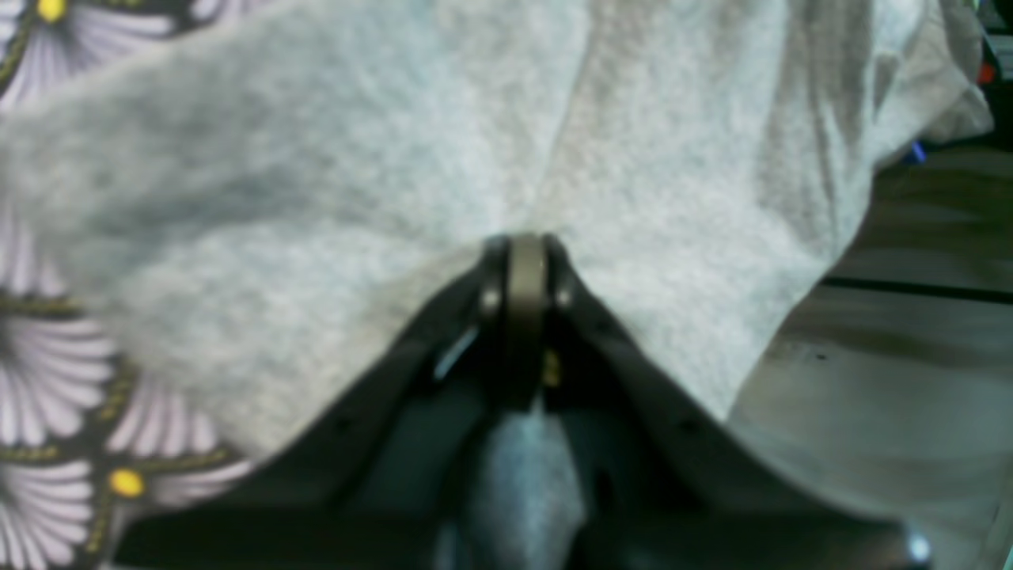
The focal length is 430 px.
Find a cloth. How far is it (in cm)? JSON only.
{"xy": [265, 179], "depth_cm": 8.2}
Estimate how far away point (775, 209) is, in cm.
15.6
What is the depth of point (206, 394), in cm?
8.0
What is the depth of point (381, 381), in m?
0.071
